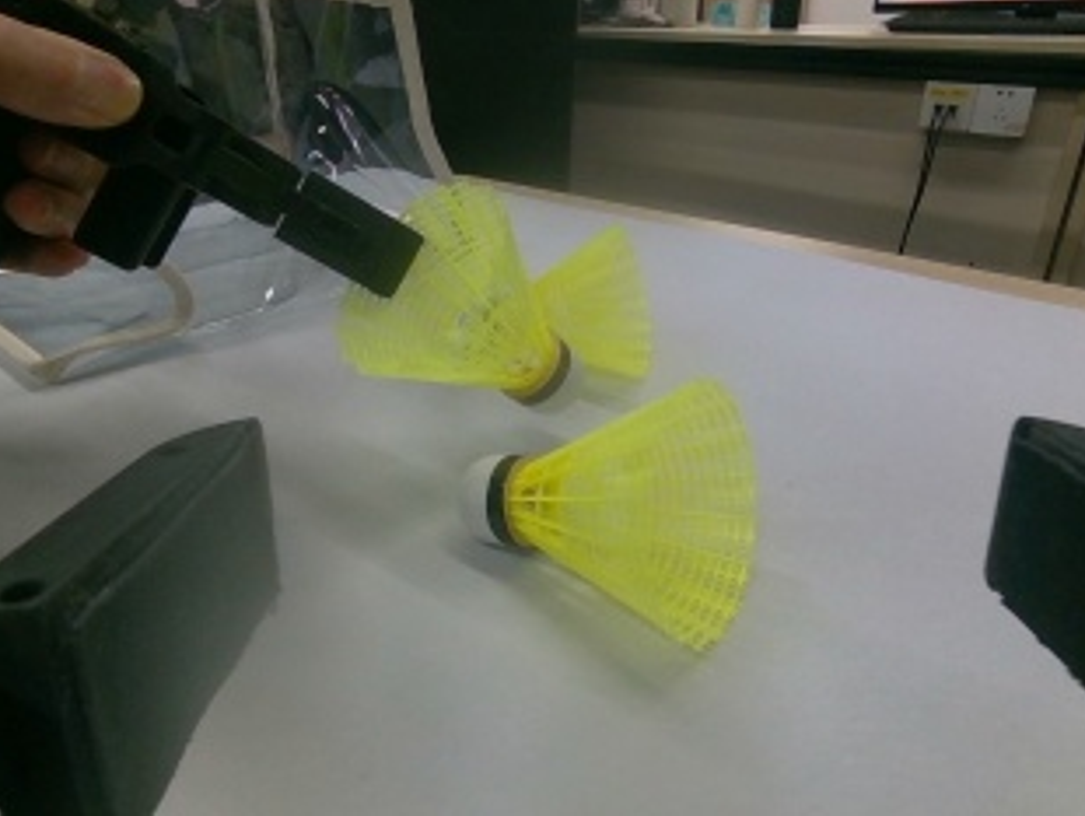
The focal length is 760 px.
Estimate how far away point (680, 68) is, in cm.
171.3
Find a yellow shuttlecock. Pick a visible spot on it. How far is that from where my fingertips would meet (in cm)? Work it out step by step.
Where the fingertips would meet: pixel (622, 453), depth ≈ 11.2 cm
Yellow shuttlecock: pixel (607, 527), depth ≈ 19.2 cm
Forward = object depth − fingertip depth = 19.2 − 11.2 = 8.0 cm
Right of the fingertips ≈ 0.3 cm
Down from the fingertips ≈ 2.5 cm
Straight-line distance = √(forward² + right² + down²) = √(8.0² + 0.3² + 2.5²) = 8.4 cm
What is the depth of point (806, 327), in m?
0.364
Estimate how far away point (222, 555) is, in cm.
7.4
